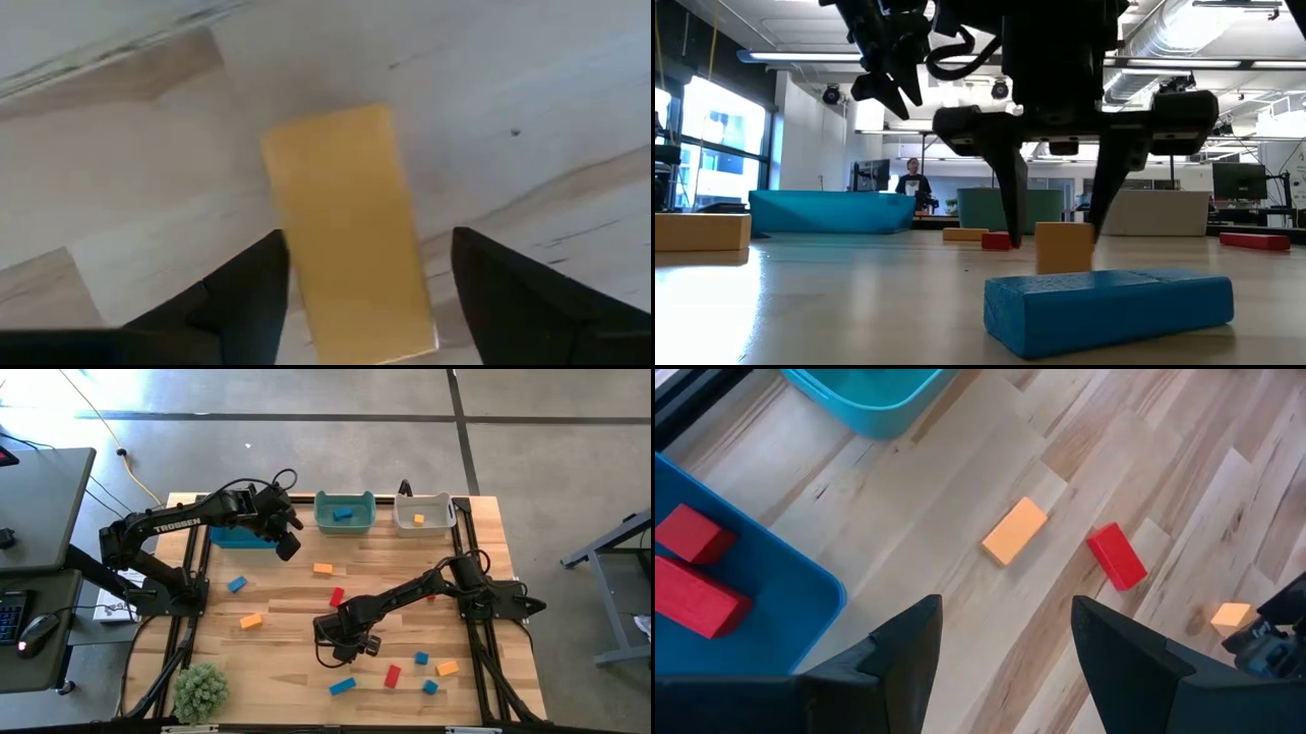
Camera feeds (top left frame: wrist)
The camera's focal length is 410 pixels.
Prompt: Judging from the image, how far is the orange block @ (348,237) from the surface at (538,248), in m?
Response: 0.068 meters

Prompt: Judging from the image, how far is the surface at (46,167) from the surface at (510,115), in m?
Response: 0.137 meters

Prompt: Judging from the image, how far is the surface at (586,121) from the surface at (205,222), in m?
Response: 0.120 meters

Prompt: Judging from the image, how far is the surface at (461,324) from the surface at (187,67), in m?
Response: 0.114 meters

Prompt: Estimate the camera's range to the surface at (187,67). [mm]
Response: 116 millimeters

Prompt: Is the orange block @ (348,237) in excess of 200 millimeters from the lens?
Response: no

